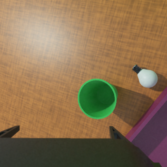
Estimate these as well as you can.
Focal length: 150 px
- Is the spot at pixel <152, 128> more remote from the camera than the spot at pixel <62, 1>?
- Nope.
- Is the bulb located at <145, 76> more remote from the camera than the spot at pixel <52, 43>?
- Nope.
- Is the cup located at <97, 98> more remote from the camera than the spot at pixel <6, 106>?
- Nope.
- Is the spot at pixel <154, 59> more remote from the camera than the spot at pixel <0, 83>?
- Nope.
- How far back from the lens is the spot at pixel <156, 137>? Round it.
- About 31 cm.
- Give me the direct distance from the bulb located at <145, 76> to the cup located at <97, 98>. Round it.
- About 12 cm.
